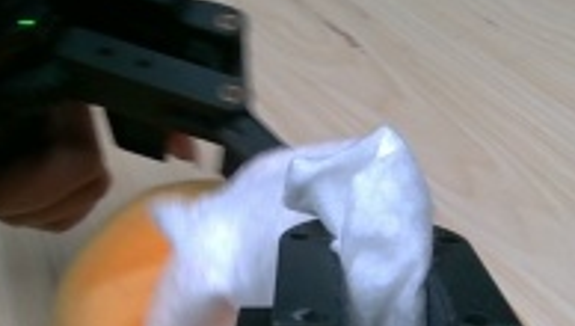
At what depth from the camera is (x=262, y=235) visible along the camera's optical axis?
104mm

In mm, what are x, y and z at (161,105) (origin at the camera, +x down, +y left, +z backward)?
(-14, 32, -168)

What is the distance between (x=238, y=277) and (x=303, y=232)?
1.5 cm

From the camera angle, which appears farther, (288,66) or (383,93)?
(288,66)

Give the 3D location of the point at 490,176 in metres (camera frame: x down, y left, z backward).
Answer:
(0.006, -0.093, -0.294)

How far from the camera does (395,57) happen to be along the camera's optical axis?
384mm

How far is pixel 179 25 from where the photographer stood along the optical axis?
0.581 ft

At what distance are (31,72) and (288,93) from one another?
21.4 cm

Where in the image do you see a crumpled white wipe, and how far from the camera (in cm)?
[345,241], 8.8 cm

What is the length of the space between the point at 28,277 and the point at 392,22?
0.866 feet

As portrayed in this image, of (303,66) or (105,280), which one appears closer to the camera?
(105,280)

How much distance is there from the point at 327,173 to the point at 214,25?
3.74 inches

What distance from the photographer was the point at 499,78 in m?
0.353

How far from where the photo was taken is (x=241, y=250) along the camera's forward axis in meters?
0.104

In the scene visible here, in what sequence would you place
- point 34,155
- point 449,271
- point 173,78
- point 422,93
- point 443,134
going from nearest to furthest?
1. point 449,271
2. point 173,78
3. point 34,155
4. point 443,134
5. point 422,93

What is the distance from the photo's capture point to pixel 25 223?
20.2 centimetres

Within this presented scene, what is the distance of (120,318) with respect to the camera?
121 mm

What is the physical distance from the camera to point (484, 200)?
283 millimetres
